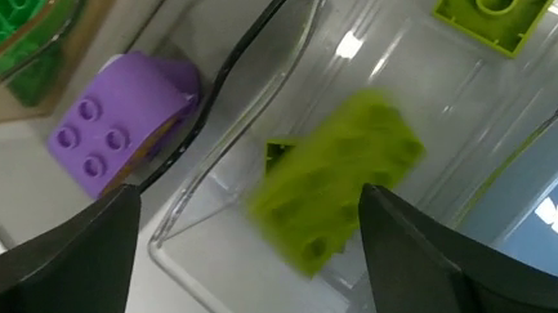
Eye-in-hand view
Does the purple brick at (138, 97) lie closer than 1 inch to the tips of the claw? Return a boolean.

false

